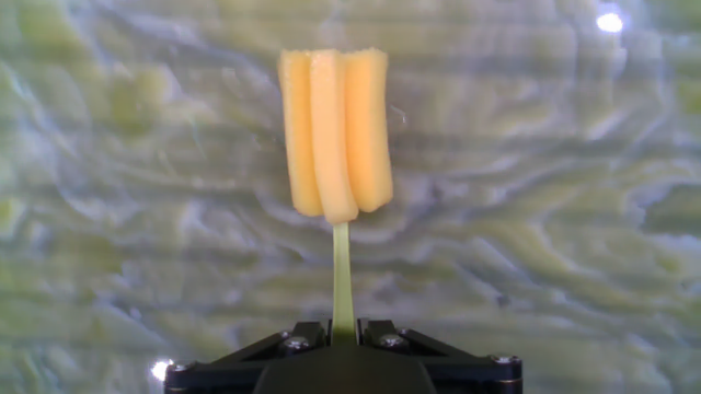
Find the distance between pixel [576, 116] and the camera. Its depth is about 24.1 cm.
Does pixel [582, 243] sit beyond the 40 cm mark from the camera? No
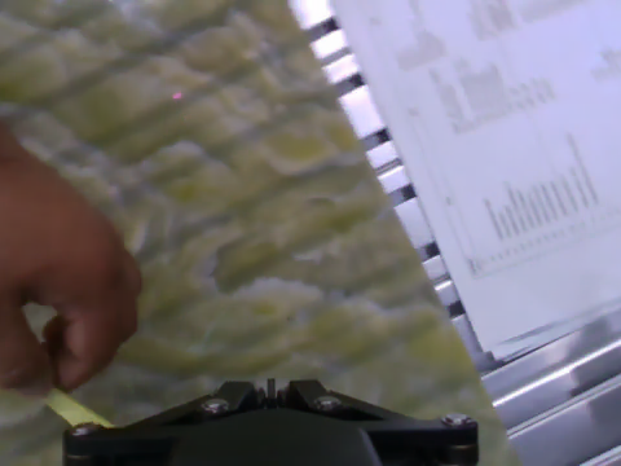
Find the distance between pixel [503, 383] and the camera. Its depth is about 37.5 cm.
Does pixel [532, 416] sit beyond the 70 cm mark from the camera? No
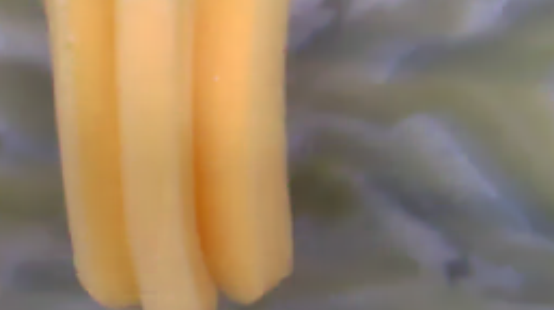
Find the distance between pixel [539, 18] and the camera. Its depth is about 21.7 cm.
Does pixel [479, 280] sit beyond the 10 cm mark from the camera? Yes
